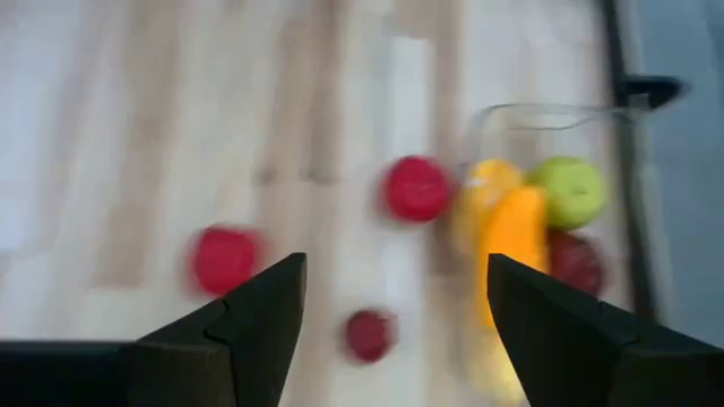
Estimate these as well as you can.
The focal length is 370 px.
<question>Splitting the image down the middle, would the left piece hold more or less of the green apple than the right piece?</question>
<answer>less</answer>
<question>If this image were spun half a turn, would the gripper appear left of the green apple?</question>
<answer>no</answer>
